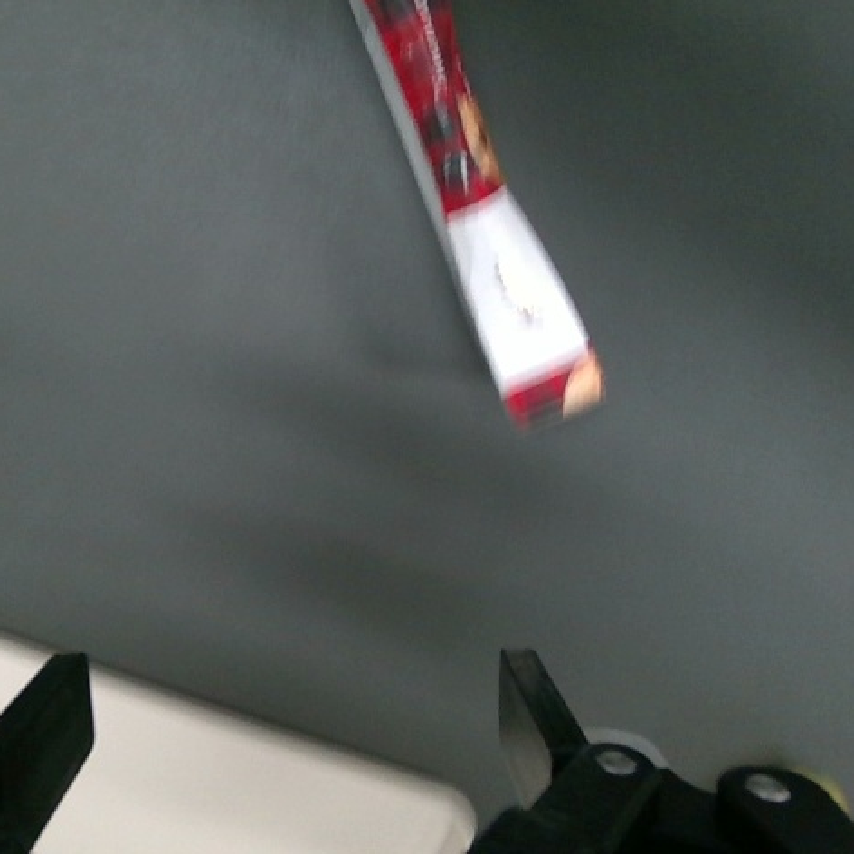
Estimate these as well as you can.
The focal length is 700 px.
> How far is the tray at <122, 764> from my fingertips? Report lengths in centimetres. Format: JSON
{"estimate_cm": 33}
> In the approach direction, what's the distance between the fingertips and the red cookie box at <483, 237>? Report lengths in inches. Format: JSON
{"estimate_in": 7}
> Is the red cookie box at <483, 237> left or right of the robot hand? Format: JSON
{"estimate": "right"}
